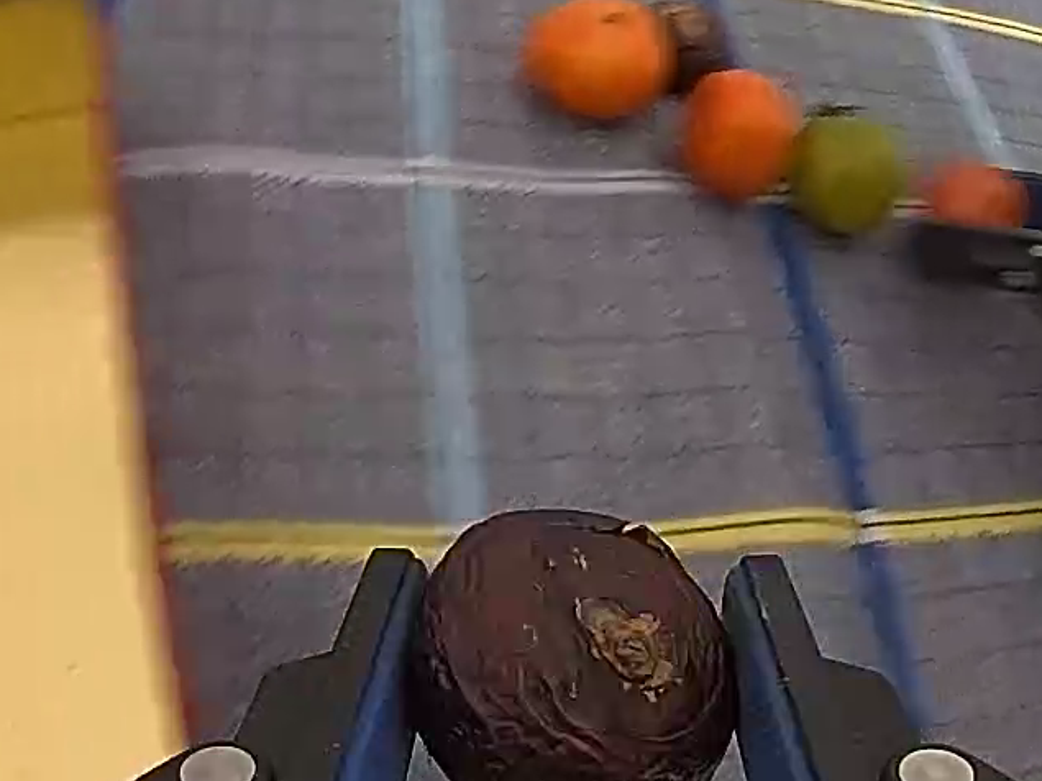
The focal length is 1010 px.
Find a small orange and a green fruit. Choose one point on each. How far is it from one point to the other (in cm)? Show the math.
Small orange: at (744, 120), depth ≈ 27.8 cm
Green fruit: at (844, 179), depth ≈ 28.3 cm
Gap in the image plane ≈ 3.4 cm
Depth gap = 28.3 - 27.8 = 0.5 cm
Distance = √(gap in the image plane² + depth gap²) = √(3.4² + 0.5²) = 3.4 cm
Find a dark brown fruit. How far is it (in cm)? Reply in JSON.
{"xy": [570, 660], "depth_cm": 9.9}
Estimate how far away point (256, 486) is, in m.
0.22
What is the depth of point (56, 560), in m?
0.20
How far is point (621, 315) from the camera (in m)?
0.27
